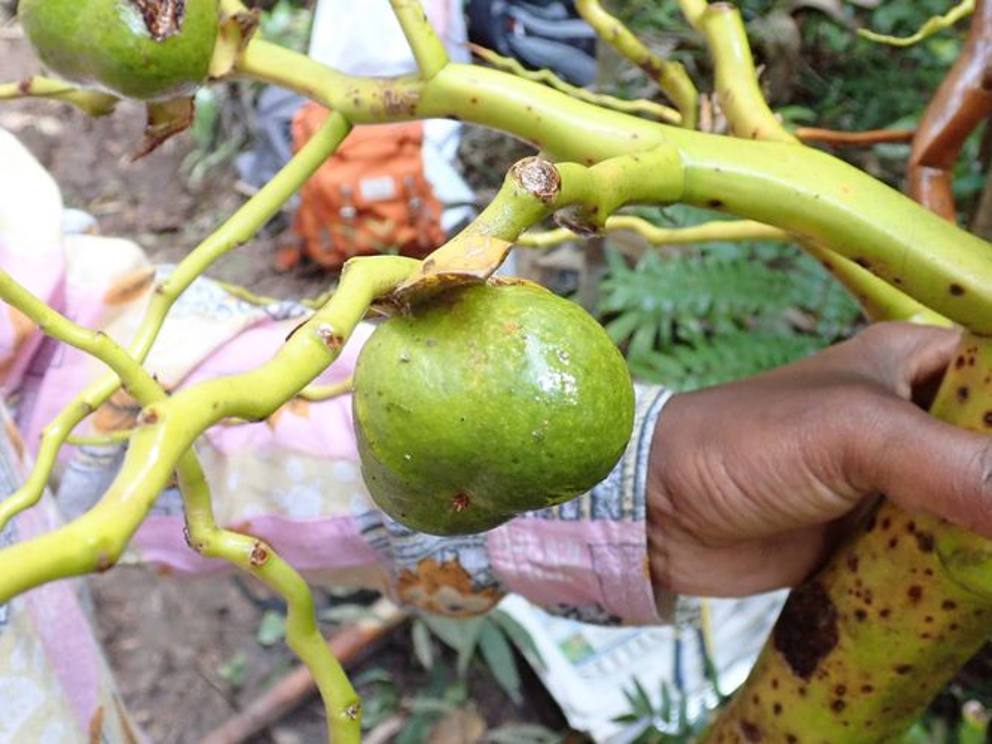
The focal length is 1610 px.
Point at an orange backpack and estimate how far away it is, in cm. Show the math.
Pixel: (363, 197)
Endpoints: (278, 267), (423, 143)
Apparent size = √((423 − 278)² + (267 − 143)²) = 191 px
True size ≈ 33.0 cm
Depth = focal length × true size ÷ apparent size = 1610 × 33.0 ÷ 191 = 278.2 cm
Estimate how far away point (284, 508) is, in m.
1.380
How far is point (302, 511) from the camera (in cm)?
137.7
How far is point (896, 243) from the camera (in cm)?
90.2
